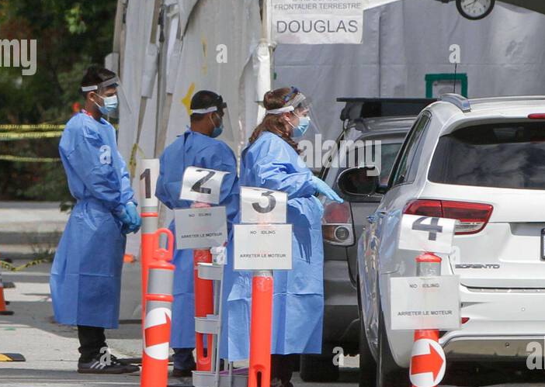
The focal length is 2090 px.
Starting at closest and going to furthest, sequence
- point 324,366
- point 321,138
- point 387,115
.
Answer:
point 324,366, point 387,115, point 321,138

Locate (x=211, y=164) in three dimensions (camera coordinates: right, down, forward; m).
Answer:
(-0.39, -0.19, 13.45)

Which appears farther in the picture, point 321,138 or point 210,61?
point 321,138

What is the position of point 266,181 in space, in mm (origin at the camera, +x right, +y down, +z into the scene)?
(-33, -70, 11741)

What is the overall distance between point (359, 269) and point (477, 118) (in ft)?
6.00

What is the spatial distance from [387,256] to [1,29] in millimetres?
32626

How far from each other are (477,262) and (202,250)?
7.67ft

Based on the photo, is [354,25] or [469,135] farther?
[354,25]

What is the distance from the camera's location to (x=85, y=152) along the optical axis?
14000 mm

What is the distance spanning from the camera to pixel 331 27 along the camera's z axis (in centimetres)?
1497

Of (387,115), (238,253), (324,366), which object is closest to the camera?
(238,253)

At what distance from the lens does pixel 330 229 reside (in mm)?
13066

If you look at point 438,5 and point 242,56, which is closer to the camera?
point 242,56

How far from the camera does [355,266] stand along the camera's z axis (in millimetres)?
13022

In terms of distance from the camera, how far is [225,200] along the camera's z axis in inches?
496

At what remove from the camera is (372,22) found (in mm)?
22070

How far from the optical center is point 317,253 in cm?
1194

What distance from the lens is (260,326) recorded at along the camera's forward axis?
412 inches

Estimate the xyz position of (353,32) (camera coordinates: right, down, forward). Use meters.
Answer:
(0.58, -1.15, 14.96)

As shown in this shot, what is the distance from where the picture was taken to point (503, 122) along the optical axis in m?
11.0

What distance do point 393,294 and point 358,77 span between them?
551 inches

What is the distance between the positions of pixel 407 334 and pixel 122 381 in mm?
3178

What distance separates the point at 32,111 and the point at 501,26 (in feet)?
56.6
